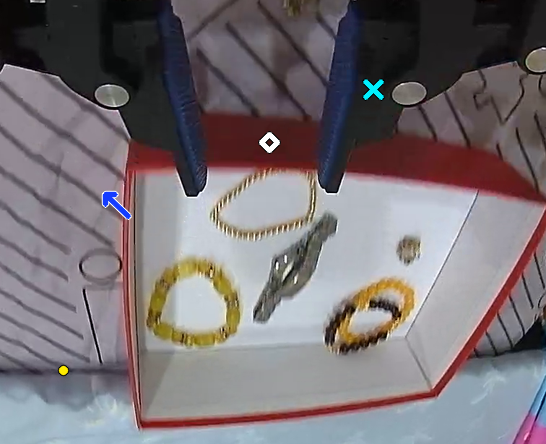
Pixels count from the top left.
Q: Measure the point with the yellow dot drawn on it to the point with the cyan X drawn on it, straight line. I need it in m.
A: Approx. 0.304 m
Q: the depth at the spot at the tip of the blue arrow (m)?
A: Approx. 0.230 m
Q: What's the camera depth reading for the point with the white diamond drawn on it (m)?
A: Approx. 0.192 m
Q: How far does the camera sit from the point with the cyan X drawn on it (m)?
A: Approx. 0.082 m
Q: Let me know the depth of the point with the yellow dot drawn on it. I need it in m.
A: Approx. 0.293 m
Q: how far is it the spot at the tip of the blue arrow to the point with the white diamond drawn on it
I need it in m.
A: Approx. 0.098 m
